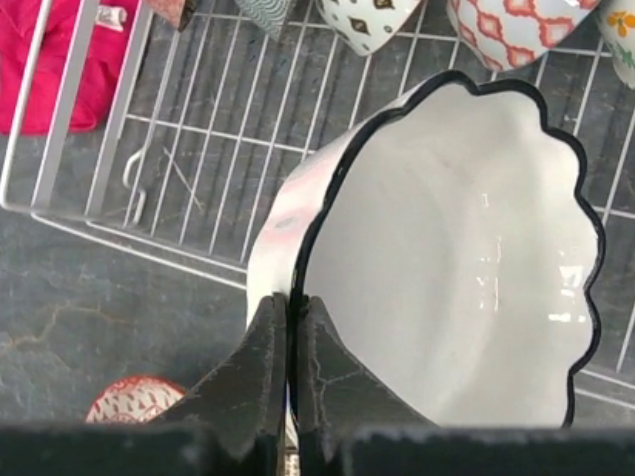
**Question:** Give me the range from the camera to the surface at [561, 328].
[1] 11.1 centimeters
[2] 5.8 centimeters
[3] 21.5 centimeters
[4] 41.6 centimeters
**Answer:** 3

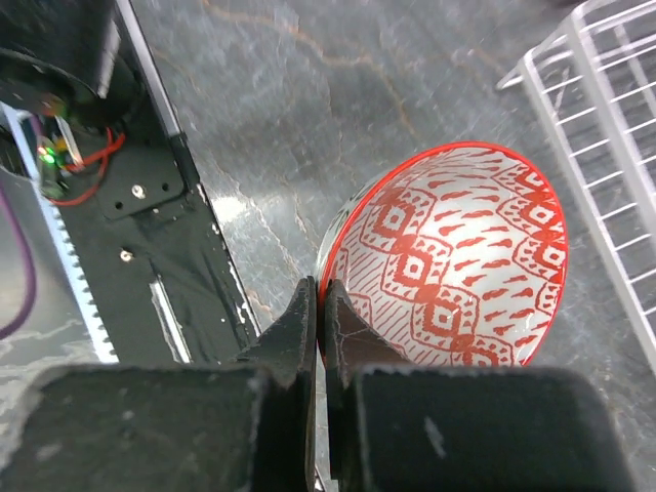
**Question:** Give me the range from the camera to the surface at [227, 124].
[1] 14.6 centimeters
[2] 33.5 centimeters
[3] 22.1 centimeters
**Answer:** 2

